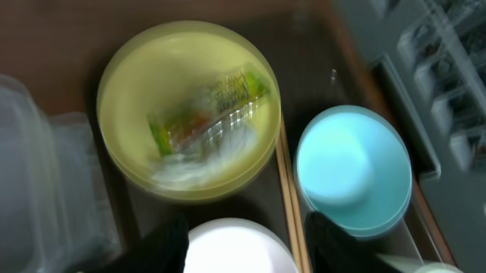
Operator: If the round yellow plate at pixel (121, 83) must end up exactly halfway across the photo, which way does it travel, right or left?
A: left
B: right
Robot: B
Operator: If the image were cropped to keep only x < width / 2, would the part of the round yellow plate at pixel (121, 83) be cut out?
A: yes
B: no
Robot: B
